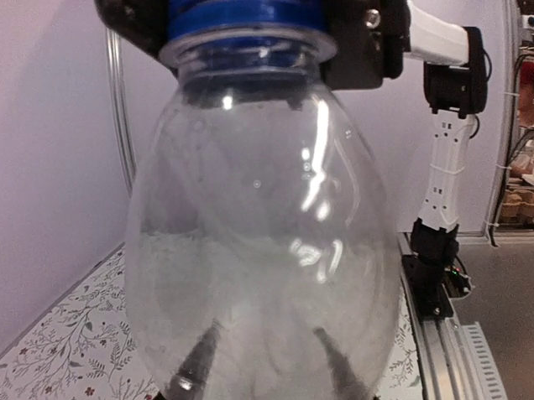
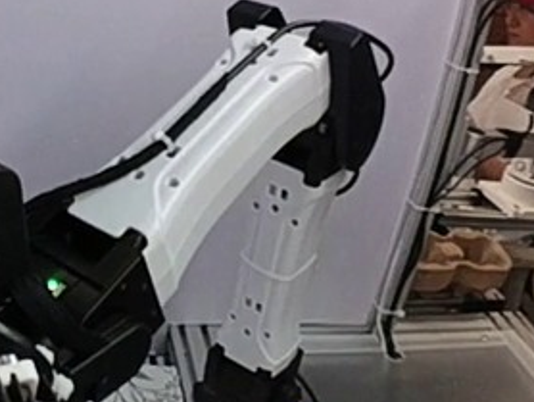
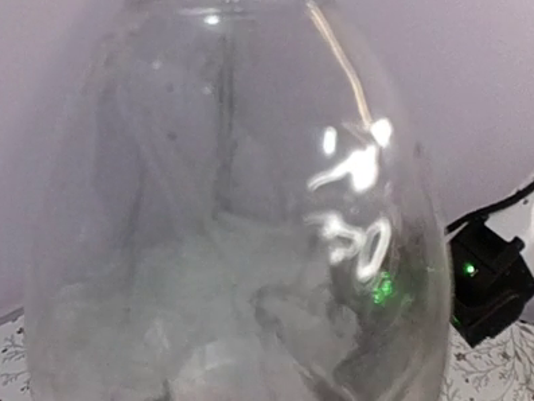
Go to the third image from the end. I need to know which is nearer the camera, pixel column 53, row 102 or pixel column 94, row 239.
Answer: pixel column 53, row 102
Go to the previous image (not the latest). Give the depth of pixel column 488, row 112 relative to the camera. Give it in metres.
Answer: 0.803 m
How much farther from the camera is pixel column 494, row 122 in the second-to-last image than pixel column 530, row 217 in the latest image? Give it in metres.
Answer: 0.487 m
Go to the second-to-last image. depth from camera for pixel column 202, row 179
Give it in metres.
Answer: 0.329 m
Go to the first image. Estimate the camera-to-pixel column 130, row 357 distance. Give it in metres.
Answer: 0.385 m
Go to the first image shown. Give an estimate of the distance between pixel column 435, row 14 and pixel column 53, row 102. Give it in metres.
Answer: 0.884 m
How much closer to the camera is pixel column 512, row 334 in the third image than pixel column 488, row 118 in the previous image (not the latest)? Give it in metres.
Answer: 0.155 m
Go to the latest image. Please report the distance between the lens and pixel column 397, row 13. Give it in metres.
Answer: 0.716 m
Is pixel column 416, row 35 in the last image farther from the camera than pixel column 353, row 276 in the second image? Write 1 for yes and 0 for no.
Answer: 0
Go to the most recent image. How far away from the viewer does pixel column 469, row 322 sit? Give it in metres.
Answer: 0.321 m
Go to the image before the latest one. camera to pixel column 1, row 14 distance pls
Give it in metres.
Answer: 0.603 m
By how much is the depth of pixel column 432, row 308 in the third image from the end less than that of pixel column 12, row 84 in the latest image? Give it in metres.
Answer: 0.113 m
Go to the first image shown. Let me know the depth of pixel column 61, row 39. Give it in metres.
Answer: 0.482 m
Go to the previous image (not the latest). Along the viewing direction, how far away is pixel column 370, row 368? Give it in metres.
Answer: 0.826 m
